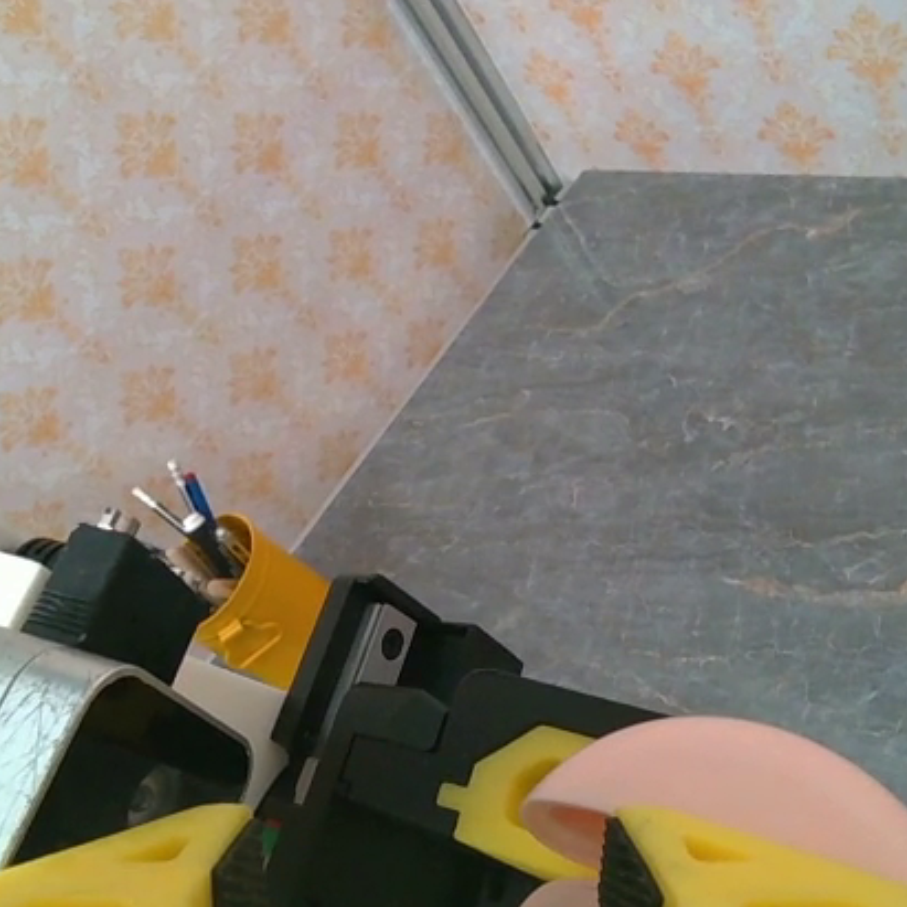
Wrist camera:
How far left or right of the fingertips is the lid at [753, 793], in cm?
3.3 to the right
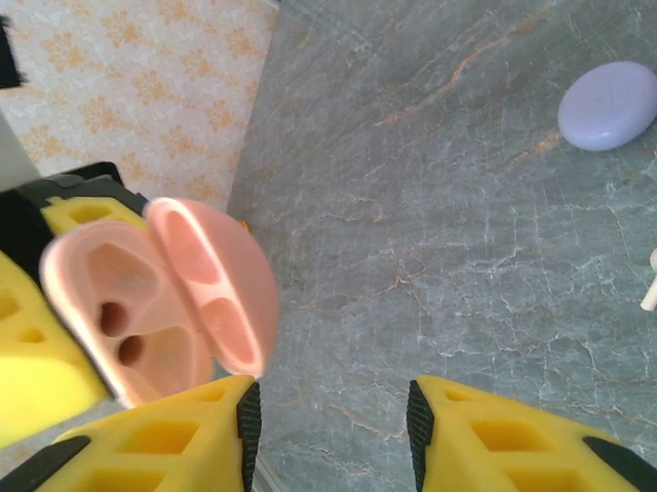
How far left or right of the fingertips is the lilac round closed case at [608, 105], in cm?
15.0 to the right
